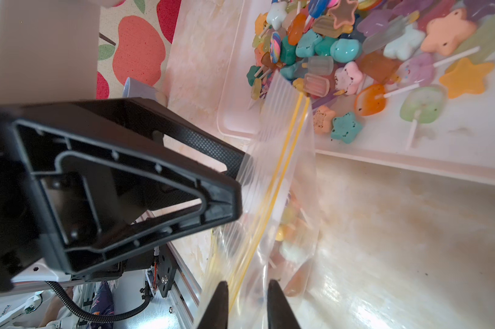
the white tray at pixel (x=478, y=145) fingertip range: 150 mm.
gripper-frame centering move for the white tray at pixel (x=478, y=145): Right: 133 mm, then up: 50 mm.
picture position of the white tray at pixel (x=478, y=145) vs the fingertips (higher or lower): Higher.
